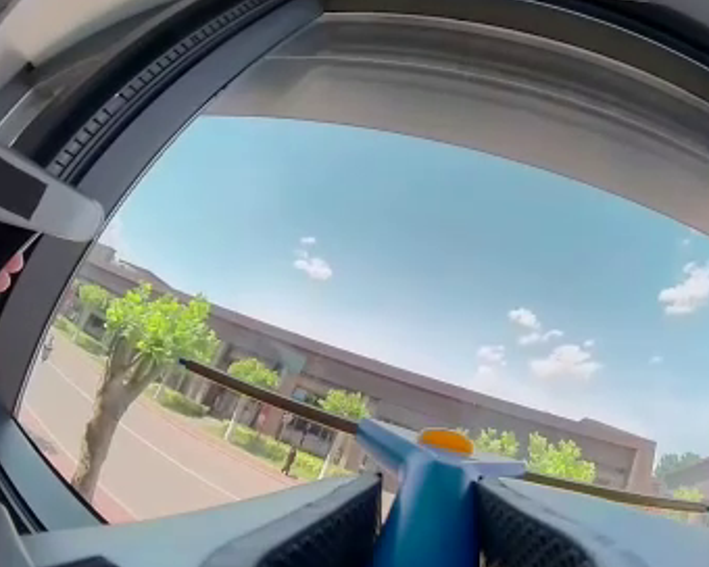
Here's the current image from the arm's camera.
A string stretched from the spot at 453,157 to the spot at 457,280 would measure 0.191 metres.
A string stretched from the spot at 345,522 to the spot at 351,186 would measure 0.429 metres.
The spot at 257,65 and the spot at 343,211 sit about 0.274 metres from each other.
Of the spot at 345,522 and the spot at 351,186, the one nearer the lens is the spot at 345,522.
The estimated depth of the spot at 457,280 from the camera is 0.357 metres.
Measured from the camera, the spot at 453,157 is 0.422 metres away.
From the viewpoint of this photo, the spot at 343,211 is 0.439 metres away.
